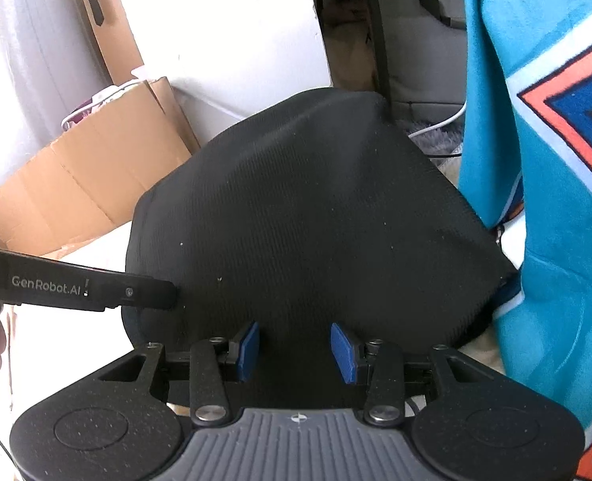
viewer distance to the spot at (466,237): 15.8 cm
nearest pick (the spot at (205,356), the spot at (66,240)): the spot at (205,356)
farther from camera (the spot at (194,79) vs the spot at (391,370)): the spot at (194,79)
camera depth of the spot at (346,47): 53.3 cm
